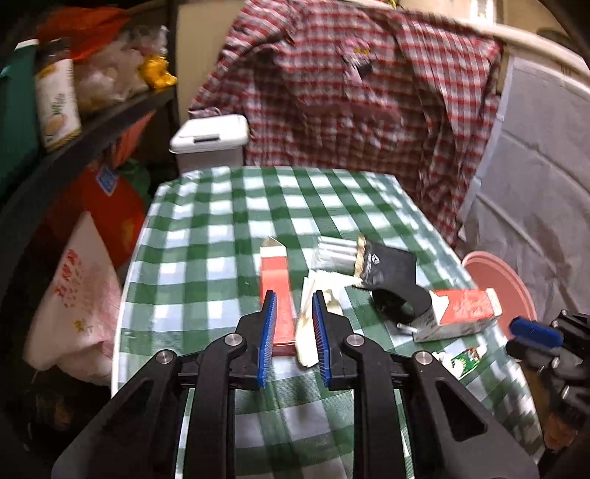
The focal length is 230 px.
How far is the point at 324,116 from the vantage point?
0.613 metres

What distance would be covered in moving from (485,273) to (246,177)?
0.547m

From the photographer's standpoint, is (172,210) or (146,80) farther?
(146,80)

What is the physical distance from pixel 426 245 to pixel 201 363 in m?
0.340

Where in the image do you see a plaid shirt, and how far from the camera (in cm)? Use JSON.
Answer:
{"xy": [368, 103], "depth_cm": 54.1}

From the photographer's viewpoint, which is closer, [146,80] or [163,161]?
[146,80]

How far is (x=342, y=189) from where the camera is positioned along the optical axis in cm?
39.7

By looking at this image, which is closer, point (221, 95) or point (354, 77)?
point (354, 77)

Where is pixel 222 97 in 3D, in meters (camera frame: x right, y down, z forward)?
(-0.223, -0.431, 0.565)

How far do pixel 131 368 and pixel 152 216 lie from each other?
8.49 inches

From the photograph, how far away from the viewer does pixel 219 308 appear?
0.210m

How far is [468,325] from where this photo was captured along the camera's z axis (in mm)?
177

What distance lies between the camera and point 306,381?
0.548 feet

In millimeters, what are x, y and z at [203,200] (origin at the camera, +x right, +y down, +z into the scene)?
(-143, -62, 330)

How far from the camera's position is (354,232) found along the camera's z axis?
0.314 m

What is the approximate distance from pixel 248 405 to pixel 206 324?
8.6 cm

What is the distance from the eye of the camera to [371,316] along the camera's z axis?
221 mm

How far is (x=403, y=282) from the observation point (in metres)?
0.200
